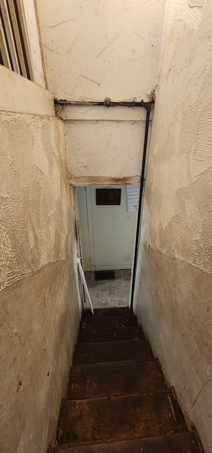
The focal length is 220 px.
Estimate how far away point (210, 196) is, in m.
1.06
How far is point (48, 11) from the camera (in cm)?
147.4
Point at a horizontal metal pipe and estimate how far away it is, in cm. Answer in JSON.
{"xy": [106, 103], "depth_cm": 172.6}
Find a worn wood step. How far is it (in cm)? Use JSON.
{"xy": [119, 418], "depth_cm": 147.4}
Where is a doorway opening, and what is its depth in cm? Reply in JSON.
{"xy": [108, 241], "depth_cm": 402.9}
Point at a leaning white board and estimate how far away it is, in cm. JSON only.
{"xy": [85, 284], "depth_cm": 256.6}
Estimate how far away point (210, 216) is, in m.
1.06
